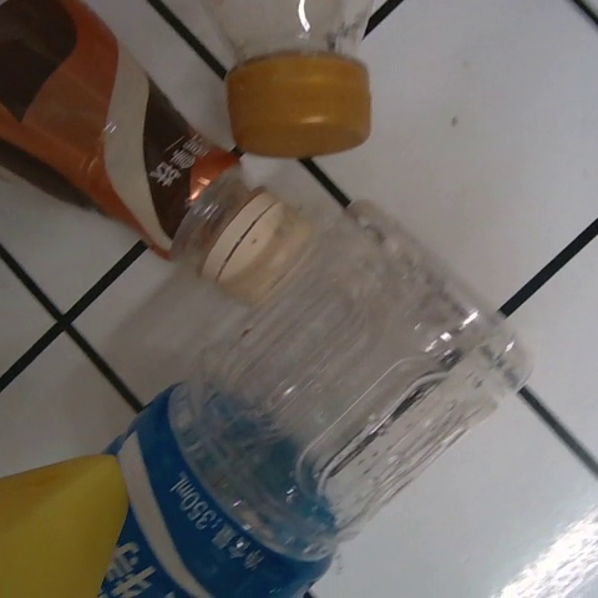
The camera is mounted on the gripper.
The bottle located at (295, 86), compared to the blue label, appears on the right side in the image.
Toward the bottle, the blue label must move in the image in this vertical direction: up.
